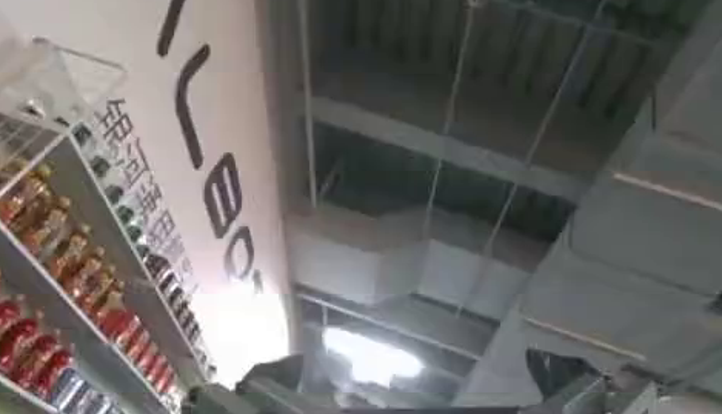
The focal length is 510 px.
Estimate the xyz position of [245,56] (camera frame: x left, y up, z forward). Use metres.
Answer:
(0.692, 0.906, 3.203)

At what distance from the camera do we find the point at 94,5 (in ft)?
6.300

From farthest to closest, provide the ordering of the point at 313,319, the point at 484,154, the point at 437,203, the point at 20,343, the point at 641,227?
1. the point at 313,319
2. the point at 437,203
3. the point at 484,154
4. the point at 641,227
5. the point at 20,343

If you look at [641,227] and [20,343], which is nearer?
[20,343]

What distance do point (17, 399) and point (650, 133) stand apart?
2.773m

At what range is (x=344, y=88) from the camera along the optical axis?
3875mm

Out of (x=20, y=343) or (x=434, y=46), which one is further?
(x=434, y=46)

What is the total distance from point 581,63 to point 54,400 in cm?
341.6

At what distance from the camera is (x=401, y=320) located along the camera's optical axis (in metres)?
5.972

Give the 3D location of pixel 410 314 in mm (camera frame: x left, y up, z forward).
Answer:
(-594, -1286, 5992)

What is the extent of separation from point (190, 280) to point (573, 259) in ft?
8.427

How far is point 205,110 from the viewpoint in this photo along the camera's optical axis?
2.950 m

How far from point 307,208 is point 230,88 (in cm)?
208.6

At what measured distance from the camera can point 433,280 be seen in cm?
530.6

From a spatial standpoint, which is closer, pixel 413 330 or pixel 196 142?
pixel 196 142

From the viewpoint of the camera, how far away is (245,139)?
3.614 m

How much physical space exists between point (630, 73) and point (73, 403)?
3.581 m

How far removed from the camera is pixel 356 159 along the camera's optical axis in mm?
4969

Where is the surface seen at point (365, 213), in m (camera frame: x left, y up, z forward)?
(-0.054, -0.067, 5.042)

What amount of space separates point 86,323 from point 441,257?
342.8 centimetres

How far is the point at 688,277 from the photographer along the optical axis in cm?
289.4

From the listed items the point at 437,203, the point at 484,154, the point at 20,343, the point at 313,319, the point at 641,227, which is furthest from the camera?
the point at 313,319

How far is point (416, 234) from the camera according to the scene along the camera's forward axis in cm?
483.3
